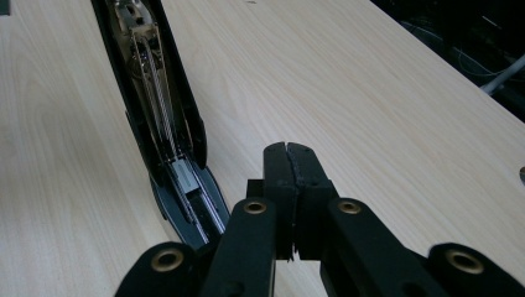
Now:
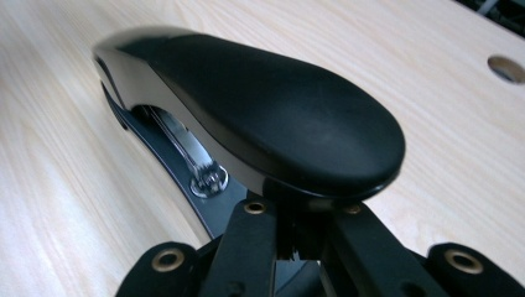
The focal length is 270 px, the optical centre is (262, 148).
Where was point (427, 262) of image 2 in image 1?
on the gripper
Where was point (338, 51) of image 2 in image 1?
[373, 146]
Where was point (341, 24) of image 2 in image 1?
[377, 114]
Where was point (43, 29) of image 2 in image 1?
[99, 94]
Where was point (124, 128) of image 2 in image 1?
[164, 217]
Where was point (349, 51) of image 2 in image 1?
[383, 147]
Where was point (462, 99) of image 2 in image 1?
[490, 215]
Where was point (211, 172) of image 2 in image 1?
hidden
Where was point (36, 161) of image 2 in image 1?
[80, 245]
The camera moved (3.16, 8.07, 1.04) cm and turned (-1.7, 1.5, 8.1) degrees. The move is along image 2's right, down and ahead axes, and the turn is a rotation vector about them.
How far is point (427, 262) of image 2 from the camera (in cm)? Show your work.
Match in image 1: it moves with the camera, so can't triangulate
Depth ≈ 6.0 cm
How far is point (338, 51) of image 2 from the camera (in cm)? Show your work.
Match in image 1: (373, 146)
Lens distortion: small
Without the rotation = (373, 146) rotated by (1.7, -1.5, -8.1) degrees = (363, 123)
Parallax in y = 123 - 51 = 72 px
Pixels from centre = 123 - 148 = -25 px
Depth = (focal length * move down - pixels from centre * move ahead) / parallax = (270 * 8.07 - (-25) * 1.04) / 72 = (2178.9 - (-26)) / 72 = 2204.9 / 72 = 30.6 cm
